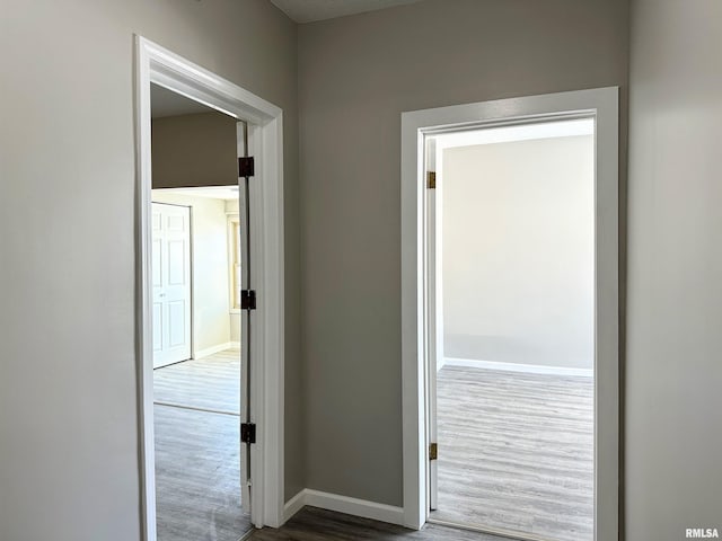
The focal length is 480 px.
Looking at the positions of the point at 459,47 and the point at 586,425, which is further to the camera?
the point at 586,425

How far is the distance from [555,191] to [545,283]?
1095 millimetres

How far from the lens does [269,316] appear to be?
98.4 inches

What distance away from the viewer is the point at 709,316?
3.31 feet

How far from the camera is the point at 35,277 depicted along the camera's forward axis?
1.31 metres

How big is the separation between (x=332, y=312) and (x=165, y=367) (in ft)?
14.8

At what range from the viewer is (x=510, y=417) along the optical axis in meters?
4.19

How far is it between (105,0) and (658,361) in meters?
2.05

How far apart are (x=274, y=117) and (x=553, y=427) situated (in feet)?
10.6

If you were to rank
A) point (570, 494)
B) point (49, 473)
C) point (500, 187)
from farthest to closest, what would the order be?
point (500, 187), point (570, 494), point (49, 473)

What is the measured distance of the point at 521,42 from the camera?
7.38 feet

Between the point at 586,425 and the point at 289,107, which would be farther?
the point at 586,425

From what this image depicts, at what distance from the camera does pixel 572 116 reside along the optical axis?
2.21m

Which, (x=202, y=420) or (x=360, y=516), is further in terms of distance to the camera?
(x=202, y=420)

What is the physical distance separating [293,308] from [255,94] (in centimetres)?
112

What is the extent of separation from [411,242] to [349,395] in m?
0.90

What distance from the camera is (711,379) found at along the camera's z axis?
0.98 metres

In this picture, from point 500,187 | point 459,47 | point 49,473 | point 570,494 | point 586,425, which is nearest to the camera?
point 49,473

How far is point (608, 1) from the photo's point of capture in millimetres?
2102

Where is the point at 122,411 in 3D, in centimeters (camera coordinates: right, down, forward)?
(-78, 46, 158)

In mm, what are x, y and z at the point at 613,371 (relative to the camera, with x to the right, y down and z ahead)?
(1105, 443, 2109)

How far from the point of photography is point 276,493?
2502 mm

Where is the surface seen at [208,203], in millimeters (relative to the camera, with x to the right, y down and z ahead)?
(-2263, -994, 7125)
